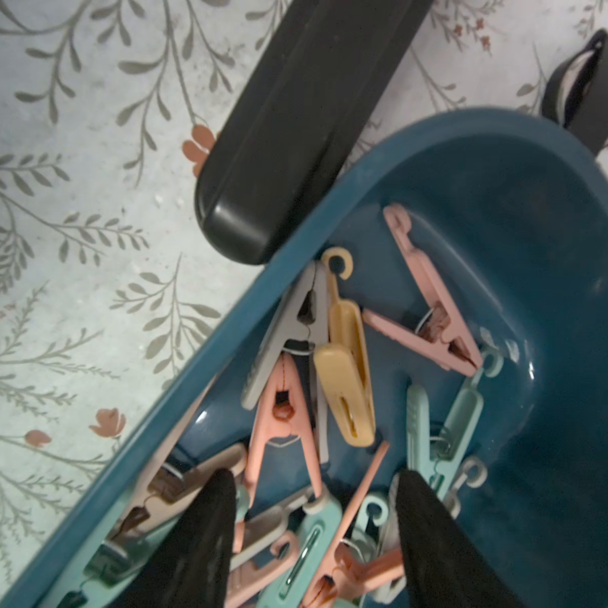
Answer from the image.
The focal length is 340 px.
**Question:** Can you tell how far the dark blue bin at (597, 294) is from the camera?
**Answer:** 0.118 m

**Question:** How far is the dark blue bin at (597, 294) from the tool's pointing line, up or down, in the wrist camera image?
**Answer:** 0.036 m up

**Question:** Compute the lateral displacement of the dark blue bin at (597, 294) from the center of the fingertips.
**Answer:** 0.096 m to the right

**Question:** In this image, is the clothespins at (286, 416) less than 0.023 m from the tips of the fingers?
**Answer:** No

